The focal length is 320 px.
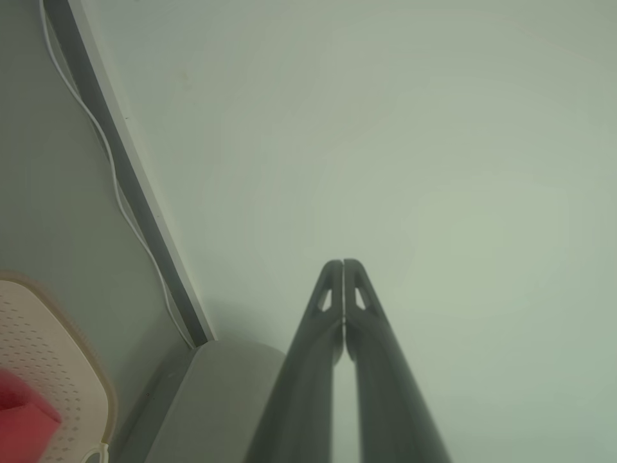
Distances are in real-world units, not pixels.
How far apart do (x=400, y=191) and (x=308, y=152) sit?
8.14 inches

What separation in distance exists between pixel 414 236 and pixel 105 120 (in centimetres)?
67.8

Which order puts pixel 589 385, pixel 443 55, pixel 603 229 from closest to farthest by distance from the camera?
pixel 443 55 → pixel 603 229 → pixel 589 385

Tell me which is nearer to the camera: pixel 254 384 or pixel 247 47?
pixel 247 47

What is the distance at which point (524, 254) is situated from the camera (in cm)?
66.8

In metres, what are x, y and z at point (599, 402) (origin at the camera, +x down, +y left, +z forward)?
(0.552, -0.934, 0.844)

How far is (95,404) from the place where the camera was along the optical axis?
45.6cm

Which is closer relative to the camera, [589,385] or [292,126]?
[292,126]

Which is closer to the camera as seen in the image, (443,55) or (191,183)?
(443,55)

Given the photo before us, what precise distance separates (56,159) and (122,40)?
0.239 metres

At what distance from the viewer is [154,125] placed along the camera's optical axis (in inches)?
26.04

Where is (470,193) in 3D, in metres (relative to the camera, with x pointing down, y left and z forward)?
(-0.082, -0.341, 0.624)

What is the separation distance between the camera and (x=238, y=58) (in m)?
0.576

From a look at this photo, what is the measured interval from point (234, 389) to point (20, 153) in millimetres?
554

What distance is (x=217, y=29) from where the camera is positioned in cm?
55.9

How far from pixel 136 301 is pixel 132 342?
3.55 inches

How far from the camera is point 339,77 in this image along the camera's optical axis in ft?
1.847

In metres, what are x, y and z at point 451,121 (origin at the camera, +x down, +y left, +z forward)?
(-0.208, -0.268, 0.565)

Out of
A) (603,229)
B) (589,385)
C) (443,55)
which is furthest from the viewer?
(589,385)

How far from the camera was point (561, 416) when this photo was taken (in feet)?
2.971

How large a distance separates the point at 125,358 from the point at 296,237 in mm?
449

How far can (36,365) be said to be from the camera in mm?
438

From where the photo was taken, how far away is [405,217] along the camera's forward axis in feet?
2.212
